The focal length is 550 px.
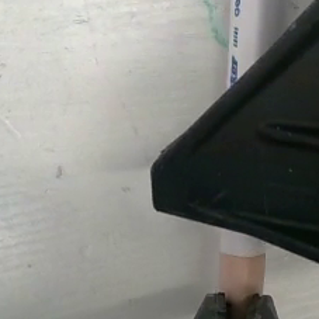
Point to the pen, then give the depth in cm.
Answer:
(245, 41), 14.6 cm

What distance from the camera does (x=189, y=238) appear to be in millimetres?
171

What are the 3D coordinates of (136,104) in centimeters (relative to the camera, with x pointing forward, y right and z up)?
(16.6, -0.6, 1.6)

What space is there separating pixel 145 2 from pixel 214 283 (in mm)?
87

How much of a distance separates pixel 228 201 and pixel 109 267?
6.1 centimetres

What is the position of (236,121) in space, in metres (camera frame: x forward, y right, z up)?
(0.118, 0.017, 0.008)

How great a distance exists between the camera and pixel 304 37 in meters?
0.10

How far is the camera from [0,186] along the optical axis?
16.7 cm

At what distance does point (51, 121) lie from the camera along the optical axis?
0.17 meters

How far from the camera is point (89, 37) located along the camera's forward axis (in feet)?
0.54

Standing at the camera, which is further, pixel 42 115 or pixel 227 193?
pixel 42 115

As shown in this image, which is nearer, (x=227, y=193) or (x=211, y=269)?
(x=227, y=193)

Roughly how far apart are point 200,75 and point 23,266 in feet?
0.25

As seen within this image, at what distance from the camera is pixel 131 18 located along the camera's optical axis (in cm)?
16.4

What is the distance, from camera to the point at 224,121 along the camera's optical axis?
0.391ft

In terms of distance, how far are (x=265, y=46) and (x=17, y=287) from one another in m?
0.10

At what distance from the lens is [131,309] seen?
0.17 meters
